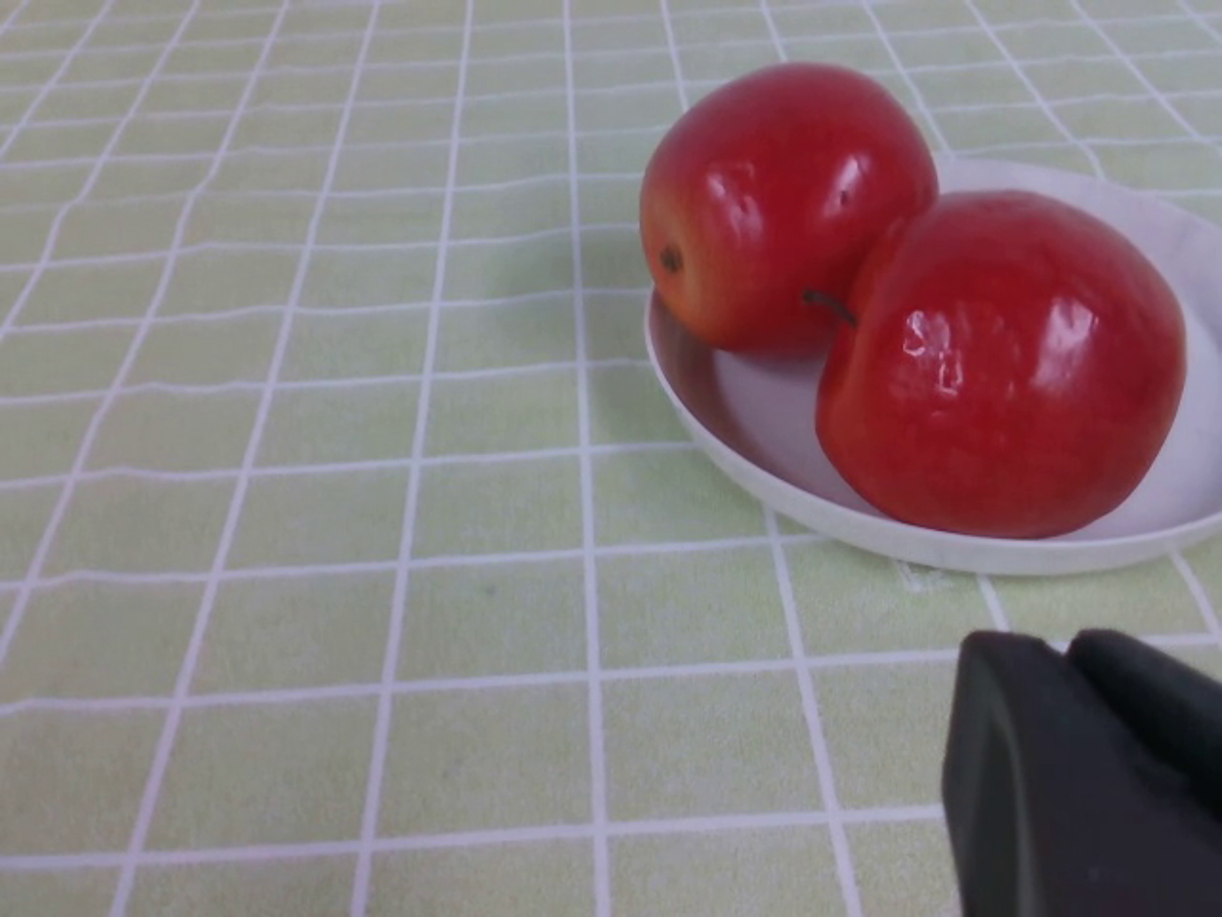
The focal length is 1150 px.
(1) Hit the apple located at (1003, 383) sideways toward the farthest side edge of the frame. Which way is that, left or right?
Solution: Left.
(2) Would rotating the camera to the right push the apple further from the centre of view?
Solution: No.
